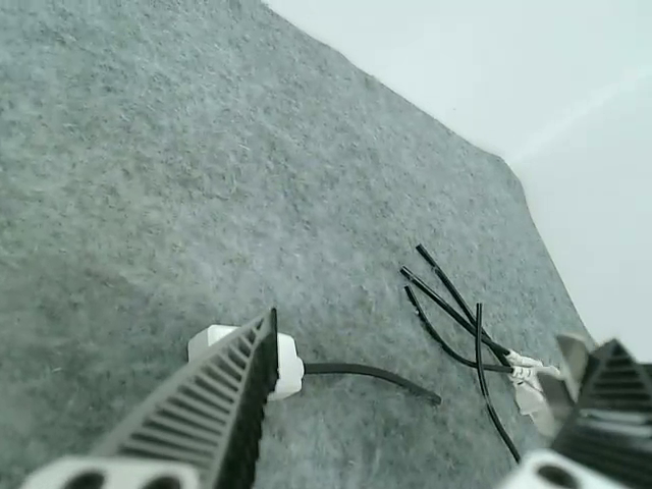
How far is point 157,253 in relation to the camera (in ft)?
0.72

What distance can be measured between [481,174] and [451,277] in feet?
0.85

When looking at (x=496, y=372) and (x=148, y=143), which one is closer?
(x=148, y=143)

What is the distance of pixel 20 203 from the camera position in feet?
0.61

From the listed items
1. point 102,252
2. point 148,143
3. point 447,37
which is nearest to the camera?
point 102,252

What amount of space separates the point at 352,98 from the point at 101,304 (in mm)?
340

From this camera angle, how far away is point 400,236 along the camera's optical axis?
0.39m

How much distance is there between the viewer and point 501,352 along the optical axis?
15.52 inches

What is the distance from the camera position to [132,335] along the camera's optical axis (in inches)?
7.52

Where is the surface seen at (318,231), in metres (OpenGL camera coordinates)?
(-0.004, 0.010, -0.311)

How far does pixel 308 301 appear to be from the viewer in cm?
27.2

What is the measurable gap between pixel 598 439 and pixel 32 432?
0.539 ft

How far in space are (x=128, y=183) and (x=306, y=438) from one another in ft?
0.50

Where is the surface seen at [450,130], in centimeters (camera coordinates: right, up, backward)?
(17.0, 15.5, -61.9)

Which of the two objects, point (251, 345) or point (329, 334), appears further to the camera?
point (329, 334)

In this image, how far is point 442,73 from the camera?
1.810 ft

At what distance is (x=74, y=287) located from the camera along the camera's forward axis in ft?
0.61

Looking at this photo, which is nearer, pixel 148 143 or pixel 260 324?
pixel 260 324

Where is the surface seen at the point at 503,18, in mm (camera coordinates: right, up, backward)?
(197, 250, -507)

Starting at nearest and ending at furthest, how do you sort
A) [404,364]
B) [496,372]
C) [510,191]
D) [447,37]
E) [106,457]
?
[106,457] < [404,364] < [496,372] < [447,37] < [510,191]

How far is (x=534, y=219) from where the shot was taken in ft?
2.33

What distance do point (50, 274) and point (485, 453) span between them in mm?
287

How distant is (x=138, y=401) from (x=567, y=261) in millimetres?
657
